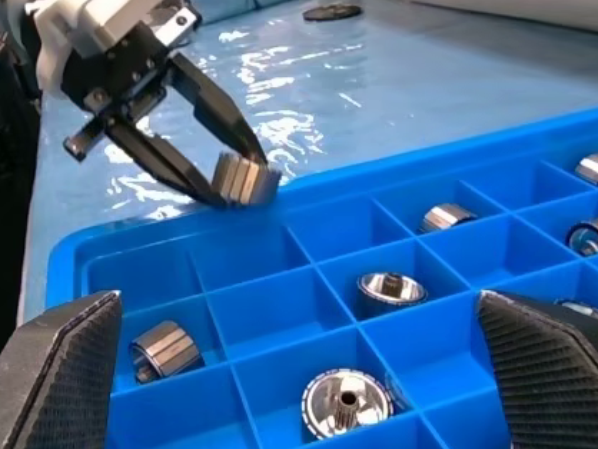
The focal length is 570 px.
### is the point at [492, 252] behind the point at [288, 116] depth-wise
No.

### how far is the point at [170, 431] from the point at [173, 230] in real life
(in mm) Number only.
111

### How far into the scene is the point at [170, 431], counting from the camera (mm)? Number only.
226

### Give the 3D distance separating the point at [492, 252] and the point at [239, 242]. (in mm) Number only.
134

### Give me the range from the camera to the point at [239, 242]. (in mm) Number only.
313

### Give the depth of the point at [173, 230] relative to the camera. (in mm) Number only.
299

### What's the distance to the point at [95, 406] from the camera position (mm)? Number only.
80

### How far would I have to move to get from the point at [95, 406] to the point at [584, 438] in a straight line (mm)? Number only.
67

